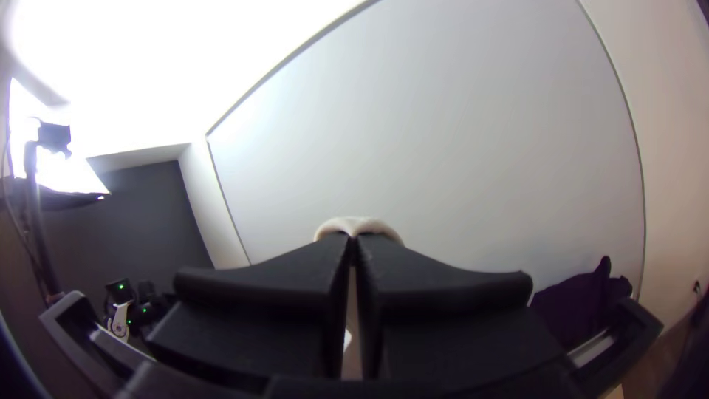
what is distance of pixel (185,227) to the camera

Pixel (185,227) sits about 155.7 cm away.

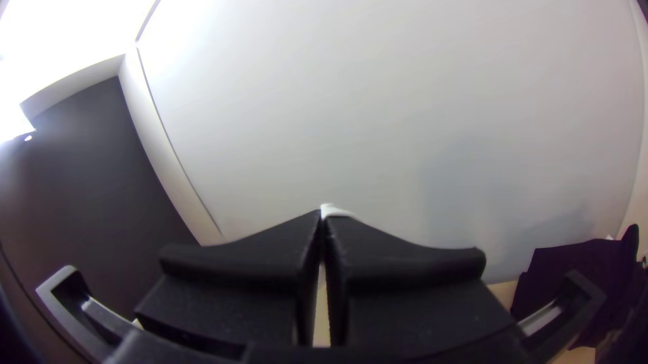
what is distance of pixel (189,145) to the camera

Pixel (189,145) sits about 92.7 cm away.

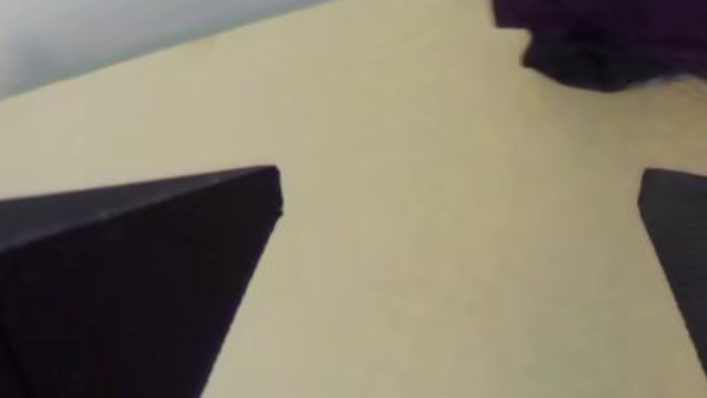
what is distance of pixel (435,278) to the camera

Pixel (435,278) sits about 37.9 cm away.

